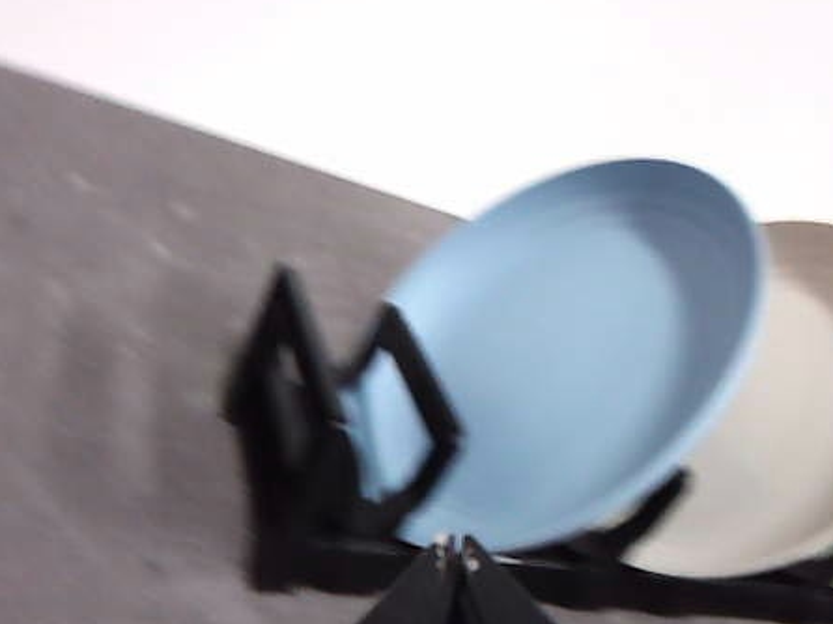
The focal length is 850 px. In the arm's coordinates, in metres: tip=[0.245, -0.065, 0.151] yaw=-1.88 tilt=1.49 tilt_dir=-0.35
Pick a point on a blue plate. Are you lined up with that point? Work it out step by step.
Blue plate: at (572, 344)
Where the gripper would land if lowered vertically: below the picture
Gap right in the picture ~ 0.075 m
Gap up in the picture ~ 0.244 m
Picture right, in the arm's axes = (cos(yaw), sin(yaw)) = (cos(-1.88), sin(-1.88)) = (-0.304, -0.953)
Picture up, in the arm's axes = (-sin(yaw), cos(yaw)) = (0.953, -0.304)
Move = gap right * picture right + gap up * picture up = 0.075 * (-0.304, -0.953) + 0.244 * (0.953, -0.304) = (0.210, -0.146) m
Target = tip + move = (0.245, -0.065) + (0.210, -0.146) = (0.455, -0.211) m
Length of the move = sqrt(0.210**2 + (-0.146)**2) = 0.256 m
Lined up (within 0.02 m)? 0.256 >= 0.02, so no
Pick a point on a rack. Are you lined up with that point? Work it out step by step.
Rack: at (301, 451)
Where the gripper would land if lowered vertically: below the picture
Gap right in the picture ~ -0.021 m
Gap up in the picture ~ 0.155 m
Picture right, in the arm's axes = (cos(yaw), sin(yaw)) = (cos(-1.88), sin(-1.88)) = (-0.304, -0.953)
Picture up, in the arm's axes = (-sin(yaw), cos(yaw)) = (0.953, -0.304)
Move = gap right * picture right + gap up * picture up = -0.021 * (-0.304, -0.953) + 0.155 * (0.953, -0.304) = (0.154, -0.027) m
Target = tip + move = (0.245, -0.065) + (0.154, -0.027) = (0.399, -0.092) m
Length of the move = sqrt(0.154**2 + (-0.027)**2) = 0.156 m
Lined up (within 0.02 m)? 0.156 >= 0.02, so no
